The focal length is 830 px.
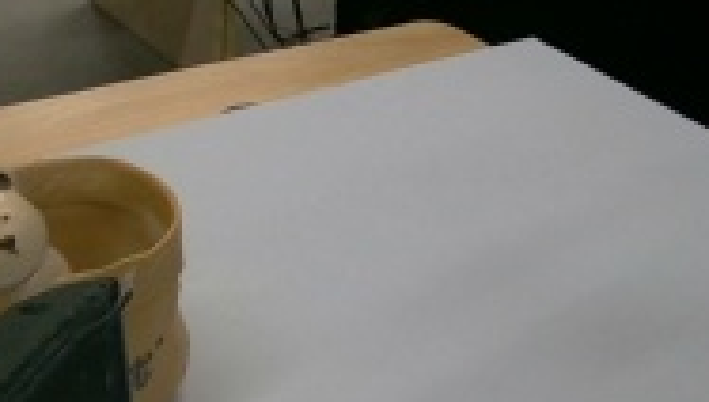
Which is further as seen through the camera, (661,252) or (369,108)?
(369,108)

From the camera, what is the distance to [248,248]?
0.389 meters

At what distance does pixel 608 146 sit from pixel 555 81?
0.094m

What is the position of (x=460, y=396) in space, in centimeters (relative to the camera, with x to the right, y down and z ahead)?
(4.3, 7.8, 32.3)

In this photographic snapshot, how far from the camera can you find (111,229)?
29.9 cm

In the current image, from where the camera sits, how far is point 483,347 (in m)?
0.350

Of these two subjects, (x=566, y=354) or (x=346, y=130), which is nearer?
(x=566, y=354)

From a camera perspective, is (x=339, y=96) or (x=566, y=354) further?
(x=339, y=96)

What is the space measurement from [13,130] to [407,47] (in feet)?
1.016

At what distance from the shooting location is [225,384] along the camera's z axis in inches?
12.37

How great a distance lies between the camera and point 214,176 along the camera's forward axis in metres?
0.437

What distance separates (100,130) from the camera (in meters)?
0.498

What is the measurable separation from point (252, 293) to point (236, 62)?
0.913ft

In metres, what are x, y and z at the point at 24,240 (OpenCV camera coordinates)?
(-0.087, 0.011, 0.221)

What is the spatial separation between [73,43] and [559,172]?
1.703m

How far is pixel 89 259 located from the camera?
0.303 m

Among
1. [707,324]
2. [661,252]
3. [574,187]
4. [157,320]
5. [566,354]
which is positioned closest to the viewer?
[157,320]

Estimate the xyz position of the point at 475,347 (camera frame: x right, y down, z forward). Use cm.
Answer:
(5.2, 6.3, 34.9)

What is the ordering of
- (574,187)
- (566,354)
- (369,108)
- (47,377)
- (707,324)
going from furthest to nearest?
(369,108), (574,187), (707,324), (566,354), (47,377)

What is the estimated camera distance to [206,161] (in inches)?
17.64

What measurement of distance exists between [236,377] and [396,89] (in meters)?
0.286

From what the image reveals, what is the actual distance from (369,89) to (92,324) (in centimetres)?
47.2

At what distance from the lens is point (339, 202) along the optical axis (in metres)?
0.431
